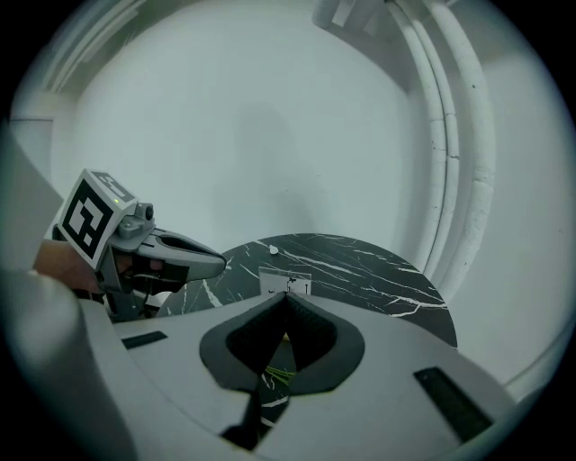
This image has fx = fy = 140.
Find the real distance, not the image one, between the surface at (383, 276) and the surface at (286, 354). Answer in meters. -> 0.328 m
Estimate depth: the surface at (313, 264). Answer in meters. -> 0.448 m
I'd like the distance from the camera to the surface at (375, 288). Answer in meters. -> 0.306 m
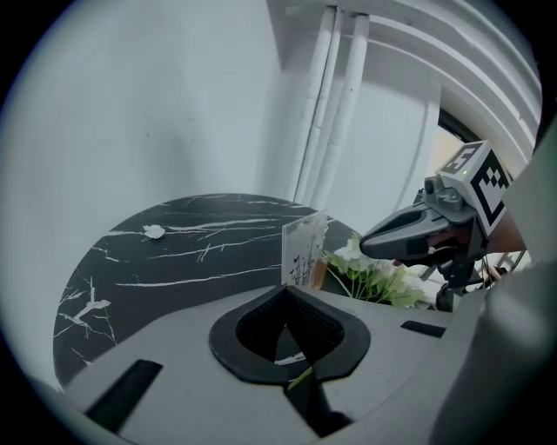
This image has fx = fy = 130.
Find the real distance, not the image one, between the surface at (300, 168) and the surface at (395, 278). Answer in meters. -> 0.650 m
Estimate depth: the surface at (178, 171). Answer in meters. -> 0.383 m
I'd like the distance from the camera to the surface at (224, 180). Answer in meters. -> 0.612 m
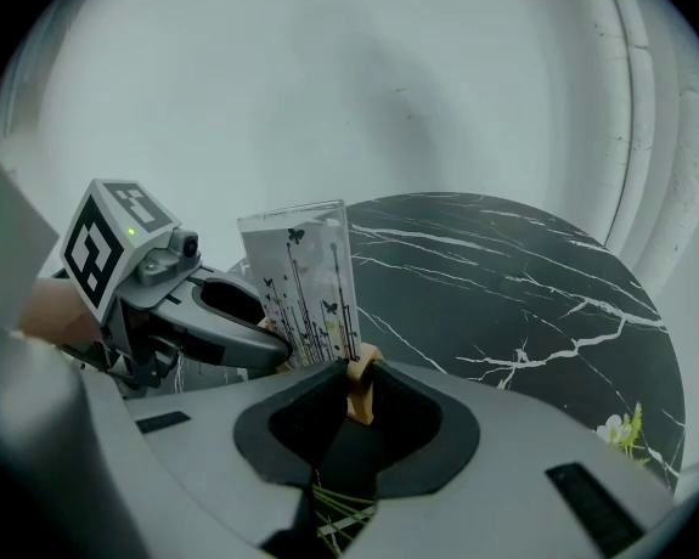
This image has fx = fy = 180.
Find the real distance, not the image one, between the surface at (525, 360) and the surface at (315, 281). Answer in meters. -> 0.175 m
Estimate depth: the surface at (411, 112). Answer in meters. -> 0.358 m
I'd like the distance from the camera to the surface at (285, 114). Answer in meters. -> 0.384 m
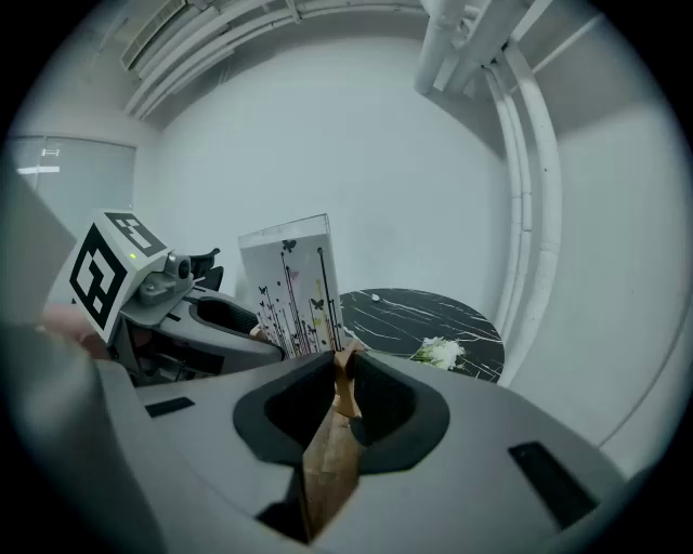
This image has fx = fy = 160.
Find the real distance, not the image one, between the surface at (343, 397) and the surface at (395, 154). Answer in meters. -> 1.060 m
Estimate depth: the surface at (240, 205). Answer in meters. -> 0.983 m
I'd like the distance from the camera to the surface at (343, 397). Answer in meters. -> 0.111 m
